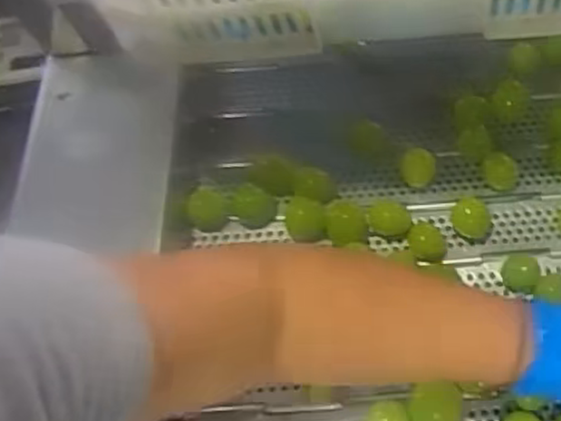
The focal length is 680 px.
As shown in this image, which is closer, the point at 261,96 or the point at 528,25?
the point at 528,25

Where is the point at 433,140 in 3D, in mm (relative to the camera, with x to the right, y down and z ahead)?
(132, -61, 576)

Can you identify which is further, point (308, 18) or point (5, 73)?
point (5, 73)

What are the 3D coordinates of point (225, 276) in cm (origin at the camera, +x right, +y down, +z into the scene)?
(-2.6, 3.3, 35.9)

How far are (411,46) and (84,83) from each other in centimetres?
29.0

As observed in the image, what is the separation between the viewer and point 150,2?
0.426 meters

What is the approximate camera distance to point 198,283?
13.62 inches

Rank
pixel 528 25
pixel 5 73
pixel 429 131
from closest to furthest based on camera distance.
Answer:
pixel 528 25, pixel 429 131, pixel 5 73

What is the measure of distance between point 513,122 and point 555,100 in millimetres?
46

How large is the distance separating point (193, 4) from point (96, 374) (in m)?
0.239

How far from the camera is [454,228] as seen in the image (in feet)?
1.785

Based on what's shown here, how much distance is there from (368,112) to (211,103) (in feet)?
0.469

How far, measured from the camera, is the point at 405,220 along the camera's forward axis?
1.800ft

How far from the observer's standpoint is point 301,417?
0.517 m

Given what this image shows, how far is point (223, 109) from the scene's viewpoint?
63.7cm

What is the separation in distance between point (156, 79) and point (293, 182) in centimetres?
15.7

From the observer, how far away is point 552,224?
1.745 ft

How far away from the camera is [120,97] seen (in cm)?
62.1

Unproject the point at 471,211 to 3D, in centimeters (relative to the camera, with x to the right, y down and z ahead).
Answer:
(15.4, 0.2, 53.3)

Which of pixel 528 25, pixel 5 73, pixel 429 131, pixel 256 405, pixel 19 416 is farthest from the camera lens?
pixel 5 73

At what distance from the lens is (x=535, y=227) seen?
1.753ft

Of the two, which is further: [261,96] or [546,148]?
[261,96]

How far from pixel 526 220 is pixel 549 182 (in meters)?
0.042
